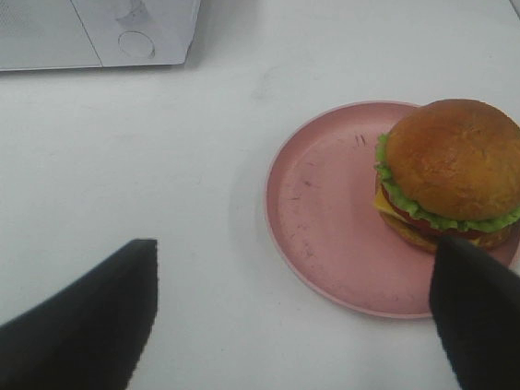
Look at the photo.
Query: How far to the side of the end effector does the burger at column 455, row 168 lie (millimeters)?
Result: Right 114 millimeters
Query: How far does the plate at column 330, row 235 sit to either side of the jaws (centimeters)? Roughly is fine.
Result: Right 3 centimeters
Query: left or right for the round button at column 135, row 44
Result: Left
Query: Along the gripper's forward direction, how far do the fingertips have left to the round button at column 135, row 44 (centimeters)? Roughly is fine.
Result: Around 40 centimeters
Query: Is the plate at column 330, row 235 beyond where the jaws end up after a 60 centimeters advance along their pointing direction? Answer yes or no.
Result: No
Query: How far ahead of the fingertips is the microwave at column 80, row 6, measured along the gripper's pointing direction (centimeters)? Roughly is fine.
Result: Around 38 centimeters
